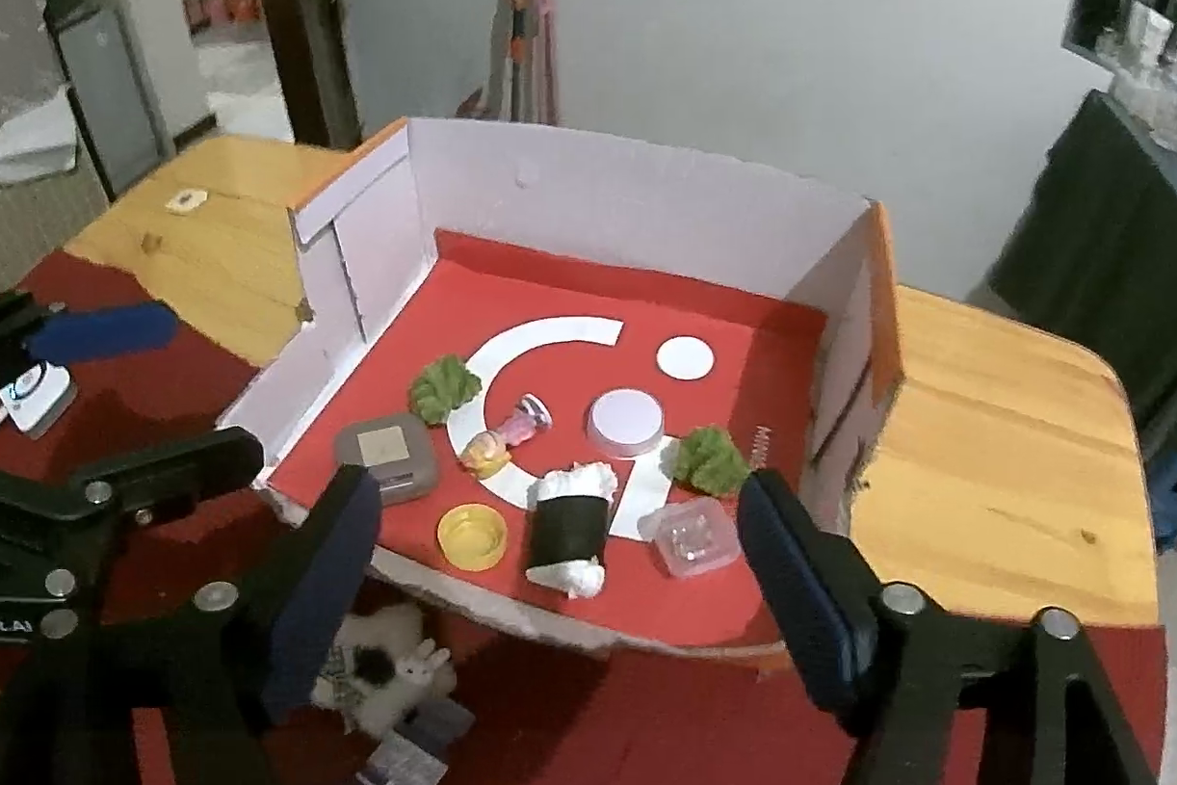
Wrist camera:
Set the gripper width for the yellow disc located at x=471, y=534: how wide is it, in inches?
1.1 in.
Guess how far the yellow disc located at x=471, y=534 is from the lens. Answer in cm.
23.7 cm.
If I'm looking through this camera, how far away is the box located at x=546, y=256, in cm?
34.9 cm.
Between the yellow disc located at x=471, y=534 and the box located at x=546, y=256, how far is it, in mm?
172 mm.
